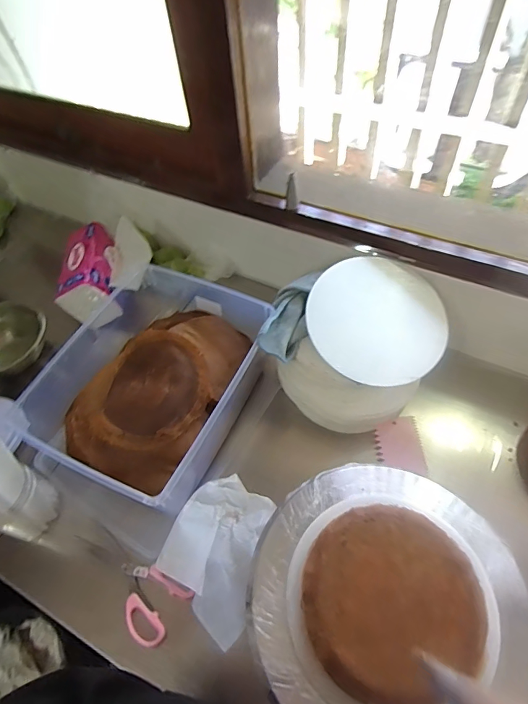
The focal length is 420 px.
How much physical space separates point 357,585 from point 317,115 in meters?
1.689

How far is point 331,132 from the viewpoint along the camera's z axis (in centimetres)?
167.1

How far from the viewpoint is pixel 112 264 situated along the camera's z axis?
2.690 feet

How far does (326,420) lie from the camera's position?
26.88 inches

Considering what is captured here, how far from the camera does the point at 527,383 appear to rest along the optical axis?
888 millimetres

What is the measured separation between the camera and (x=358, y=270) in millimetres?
661

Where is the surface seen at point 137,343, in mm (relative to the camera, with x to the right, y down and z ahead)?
(-212, -15, 701)

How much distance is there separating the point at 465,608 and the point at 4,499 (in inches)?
21.97

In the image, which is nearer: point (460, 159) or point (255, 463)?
point (255, 463)

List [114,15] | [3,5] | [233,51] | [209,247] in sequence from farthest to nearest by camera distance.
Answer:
[114,15]
[3,5]
[209,247]
[233,51]

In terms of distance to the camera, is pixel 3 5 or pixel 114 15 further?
pixel 114 15

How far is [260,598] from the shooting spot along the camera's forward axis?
1.475 ft

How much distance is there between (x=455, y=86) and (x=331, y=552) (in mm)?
1585

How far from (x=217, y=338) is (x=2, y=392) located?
45.5cm

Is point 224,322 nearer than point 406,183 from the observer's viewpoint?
Yes

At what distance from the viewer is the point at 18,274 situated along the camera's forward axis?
3.552ft

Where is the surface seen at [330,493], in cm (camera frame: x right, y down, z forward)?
(8.2, 17.6, 51.8)

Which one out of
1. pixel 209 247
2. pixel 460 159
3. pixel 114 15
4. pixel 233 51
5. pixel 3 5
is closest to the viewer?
pixel 233 51

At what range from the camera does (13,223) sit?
106.1 cm

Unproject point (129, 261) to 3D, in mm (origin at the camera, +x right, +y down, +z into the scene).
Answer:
(-263, -177, 816)

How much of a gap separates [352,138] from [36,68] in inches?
43.04

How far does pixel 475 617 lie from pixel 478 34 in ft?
5.214

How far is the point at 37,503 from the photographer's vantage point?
0.593 metres
